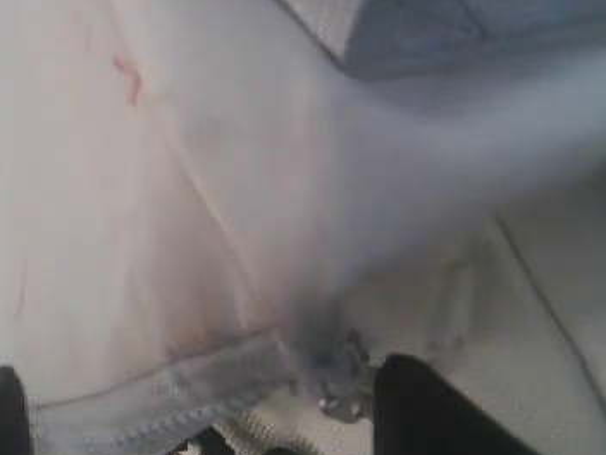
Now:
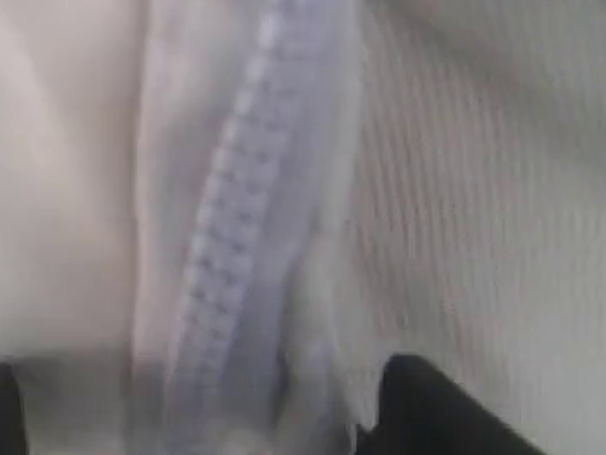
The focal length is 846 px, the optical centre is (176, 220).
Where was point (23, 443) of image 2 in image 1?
on the gripper
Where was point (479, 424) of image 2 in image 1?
on the gripper
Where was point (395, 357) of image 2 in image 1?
on the gripper
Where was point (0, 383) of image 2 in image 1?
on the gripper
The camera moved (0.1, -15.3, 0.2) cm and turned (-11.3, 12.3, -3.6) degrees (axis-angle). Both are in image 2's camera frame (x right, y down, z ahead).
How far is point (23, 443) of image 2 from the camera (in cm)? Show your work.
Match in image 1: it moves with the camera, so can't triangulate
Depth by eye ≈ 11.7 cm
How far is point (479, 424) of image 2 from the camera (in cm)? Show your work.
Match in image 1: it moves with the camera, so can't triangulate
Depth by eye ≈ 9.5 cm
